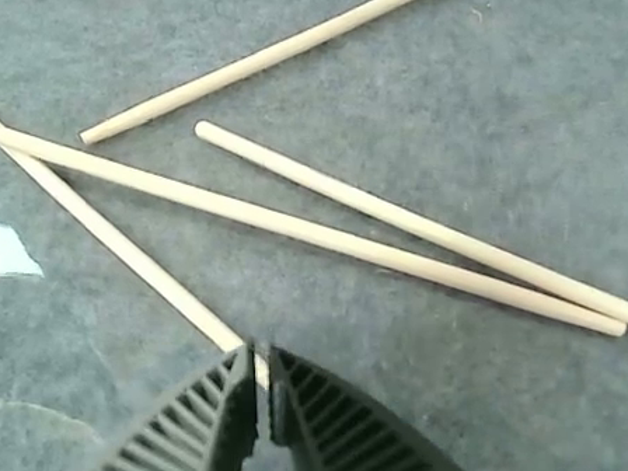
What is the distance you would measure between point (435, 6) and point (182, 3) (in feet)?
0.296

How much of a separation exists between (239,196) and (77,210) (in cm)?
4.8

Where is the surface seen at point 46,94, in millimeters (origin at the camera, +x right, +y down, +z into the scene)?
(-88, -46, 210)

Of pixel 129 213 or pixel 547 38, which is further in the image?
pixel 547 38

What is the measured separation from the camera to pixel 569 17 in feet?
0.749

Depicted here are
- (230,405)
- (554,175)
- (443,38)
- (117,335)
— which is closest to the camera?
(230,405)

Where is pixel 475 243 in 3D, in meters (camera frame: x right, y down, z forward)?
(0.047, 0.002, 0.183)

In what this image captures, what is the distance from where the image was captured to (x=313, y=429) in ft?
0.334

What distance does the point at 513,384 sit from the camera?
0.169 m

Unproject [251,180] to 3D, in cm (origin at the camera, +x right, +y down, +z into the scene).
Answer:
(-1.9, -1.7, 19.7)

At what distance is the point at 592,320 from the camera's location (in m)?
0.174

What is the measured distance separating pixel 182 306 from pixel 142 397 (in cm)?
2.6

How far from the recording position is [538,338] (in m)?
0.175

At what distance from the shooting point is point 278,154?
0.199 m

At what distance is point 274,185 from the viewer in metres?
0.196

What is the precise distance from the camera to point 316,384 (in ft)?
0.381

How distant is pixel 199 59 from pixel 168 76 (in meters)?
0.012

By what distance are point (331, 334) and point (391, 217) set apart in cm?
4.0

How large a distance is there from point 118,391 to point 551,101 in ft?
0.532

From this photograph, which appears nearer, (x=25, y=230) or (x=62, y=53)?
(x=25, y=230)

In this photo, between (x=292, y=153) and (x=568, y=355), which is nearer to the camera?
(x=568, y=355)

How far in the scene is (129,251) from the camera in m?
0.182

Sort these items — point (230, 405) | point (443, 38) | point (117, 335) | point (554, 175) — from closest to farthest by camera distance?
point (230, 405) < point (117, 335) < point (554, 175) < point (443, 38)
